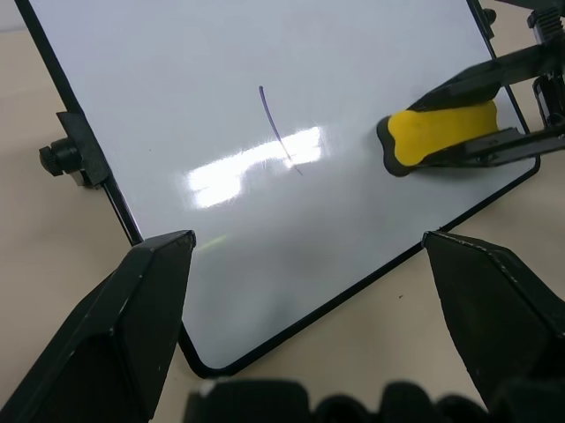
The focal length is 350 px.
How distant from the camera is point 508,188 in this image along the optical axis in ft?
0.798

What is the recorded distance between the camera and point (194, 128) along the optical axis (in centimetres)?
16.2

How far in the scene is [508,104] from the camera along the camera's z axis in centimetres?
25.7

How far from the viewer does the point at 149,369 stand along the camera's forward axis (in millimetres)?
70

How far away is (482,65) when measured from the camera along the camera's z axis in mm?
180

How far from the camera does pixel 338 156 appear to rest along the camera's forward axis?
0.191 meters

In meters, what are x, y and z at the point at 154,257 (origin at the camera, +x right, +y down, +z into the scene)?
(-0.027, 0.010, 0.075)

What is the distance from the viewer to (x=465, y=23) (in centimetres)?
25.1

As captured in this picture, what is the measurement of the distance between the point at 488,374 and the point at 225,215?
0.386 feet

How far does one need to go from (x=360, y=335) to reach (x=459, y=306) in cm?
9.8

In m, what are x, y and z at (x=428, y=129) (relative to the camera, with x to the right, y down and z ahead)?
(0.081, -0.047, 0.192)

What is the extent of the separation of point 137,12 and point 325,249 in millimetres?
145

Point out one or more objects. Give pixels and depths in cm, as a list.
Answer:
- eraser [442,132]: 19.3 cm
- stroke [274,127]: 17.8 cm

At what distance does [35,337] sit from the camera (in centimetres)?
16.9

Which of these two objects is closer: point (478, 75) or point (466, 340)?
point (466, 340)

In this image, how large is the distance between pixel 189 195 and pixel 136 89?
53 mm

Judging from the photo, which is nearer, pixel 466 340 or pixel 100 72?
pixel 466 340
